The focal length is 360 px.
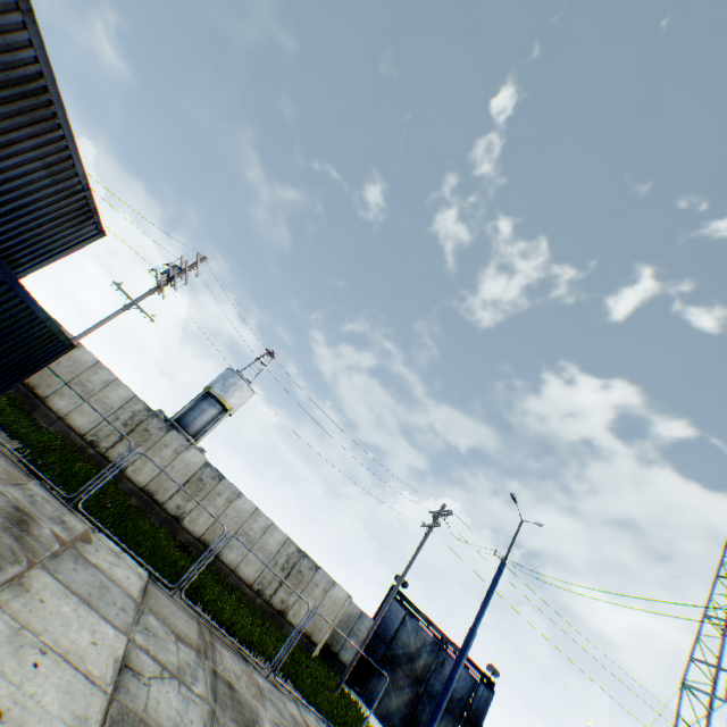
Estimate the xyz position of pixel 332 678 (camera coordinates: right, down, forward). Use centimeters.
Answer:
(-149, 1505, 1736)

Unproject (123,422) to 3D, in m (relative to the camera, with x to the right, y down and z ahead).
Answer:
(-11.94, 2.91, 18.06)

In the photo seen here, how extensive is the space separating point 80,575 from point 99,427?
42.0 ft

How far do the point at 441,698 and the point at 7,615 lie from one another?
13.0m

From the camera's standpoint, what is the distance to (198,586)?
13.2m

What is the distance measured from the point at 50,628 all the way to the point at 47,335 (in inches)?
273

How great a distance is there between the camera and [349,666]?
51.4 ft

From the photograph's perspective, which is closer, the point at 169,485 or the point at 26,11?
the point at 26,11

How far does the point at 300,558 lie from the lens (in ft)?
65.6

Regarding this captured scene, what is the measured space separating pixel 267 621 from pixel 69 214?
1790 cm

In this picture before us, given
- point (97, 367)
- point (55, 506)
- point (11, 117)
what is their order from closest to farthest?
point (11, 117) < point (55, 506) < point (97, 367)

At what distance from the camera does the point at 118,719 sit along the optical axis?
4586 millimetres

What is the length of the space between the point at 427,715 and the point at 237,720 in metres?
24.4

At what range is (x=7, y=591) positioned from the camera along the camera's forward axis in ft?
16.4

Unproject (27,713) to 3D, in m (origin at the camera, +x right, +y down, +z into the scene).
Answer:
(-3.38, 3.53, 3.66)

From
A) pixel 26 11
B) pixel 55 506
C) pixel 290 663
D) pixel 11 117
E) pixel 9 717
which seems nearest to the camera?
pixel 9 717

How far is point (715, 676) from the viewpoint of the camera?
3116 centimetres

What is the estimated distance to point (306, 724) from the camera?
10078mm

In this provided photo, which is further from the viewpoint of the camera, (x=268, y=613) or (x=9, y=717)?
(x=268, y=613)

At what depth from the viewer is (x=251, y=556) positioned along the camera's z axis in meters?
19.0

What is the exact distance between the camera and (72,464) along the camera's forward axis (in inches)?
555

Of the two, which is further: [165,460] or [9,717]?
[165,460]

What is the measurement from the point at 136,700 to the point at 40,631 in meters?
1.68
